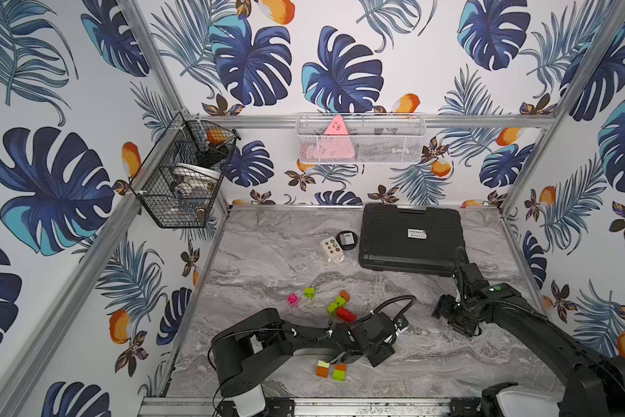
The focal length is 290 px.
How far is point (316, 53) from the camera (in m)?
0.813
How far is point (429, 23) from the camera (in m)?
0.761
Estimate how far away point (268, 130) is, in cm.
95.4
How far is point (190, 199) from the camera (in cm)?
87.1
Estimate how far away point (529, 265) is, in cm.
111.4
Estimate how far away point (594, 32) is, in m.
0.777
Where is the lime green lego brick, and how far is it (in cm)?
(339, 376), 80.8 cm
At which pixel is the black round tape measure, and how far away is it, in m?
(347, 239), 1.113 m
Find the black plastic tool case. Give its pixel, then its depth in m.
(389, 238), 1.052 m
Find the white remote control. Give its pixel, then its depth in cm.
(331, 250), 105.8 cm
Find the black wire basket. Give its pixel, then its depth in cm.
(177, 185), 85.7 cm
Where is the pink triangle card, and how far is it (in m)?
(335, 144), 0.925 m
